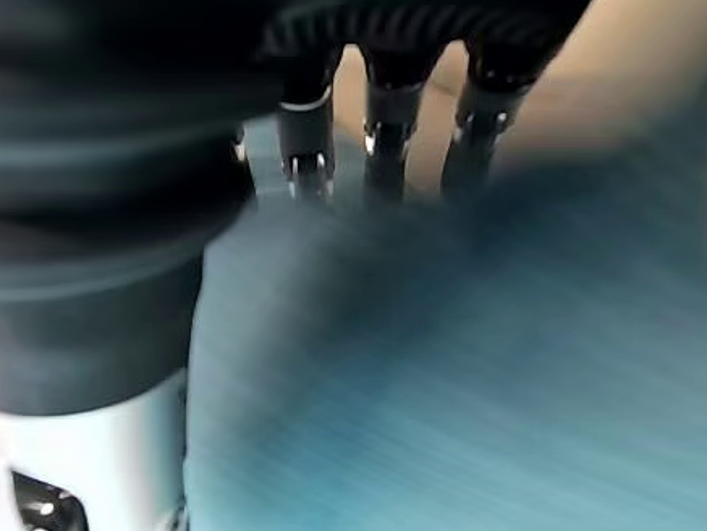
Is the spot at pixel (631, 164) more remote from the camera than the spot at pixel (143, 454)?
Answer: yes
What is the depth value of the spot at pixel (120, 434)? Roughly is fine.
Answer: 0.07 metres
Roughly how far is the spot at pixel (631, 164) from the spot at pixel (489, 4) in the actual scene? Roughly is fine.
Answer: 0.14 metres
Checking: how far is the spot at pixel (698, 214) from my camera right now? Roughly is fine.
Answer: 0.18 metres
